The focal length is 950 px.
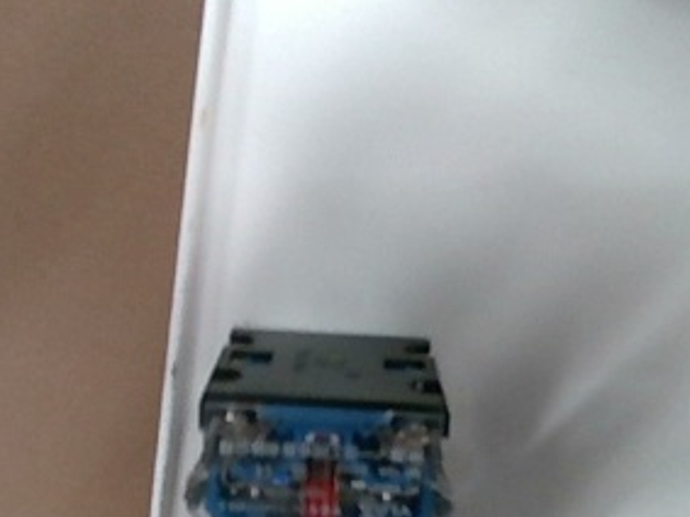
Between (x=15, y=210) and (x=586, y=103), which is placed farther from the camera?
(x=15, y=210)

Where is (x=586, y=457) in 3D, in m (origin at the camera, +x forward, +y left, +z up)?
(0.182, -0.047, -0.039)

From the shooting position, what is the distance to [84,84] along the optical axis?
1.164 ft

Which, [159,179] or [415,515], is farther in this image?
[159,179]

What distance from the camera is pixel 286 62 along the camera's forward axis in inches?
6.39

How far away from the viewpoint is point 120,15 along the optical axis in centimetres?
34.7

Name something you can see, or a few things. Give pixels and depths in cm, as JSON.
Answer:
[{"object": "button", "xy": [315, 488], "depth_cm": 13.4}]

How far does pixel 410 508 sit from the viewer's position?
133 mm

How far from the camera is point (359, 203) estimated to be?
0.554ft

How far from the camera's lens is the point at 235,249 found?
6.77 inches

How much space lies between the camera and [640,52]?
158 millimetres

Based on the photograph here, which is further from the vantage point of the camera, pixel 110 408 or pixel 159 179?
pixel 110 408

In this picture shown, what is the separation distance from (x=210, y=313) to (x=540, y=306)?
60mm

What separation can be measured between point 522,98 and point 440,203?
23 mm

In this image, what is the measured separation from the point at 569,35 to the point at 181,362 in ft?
0.294

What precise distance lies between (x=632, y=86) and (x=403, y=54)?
39mm

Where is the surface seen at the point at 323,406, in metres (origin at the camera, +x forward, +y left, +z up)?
(0.135, 0.003, -0.021)

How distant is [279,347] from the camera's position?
0.159 meters
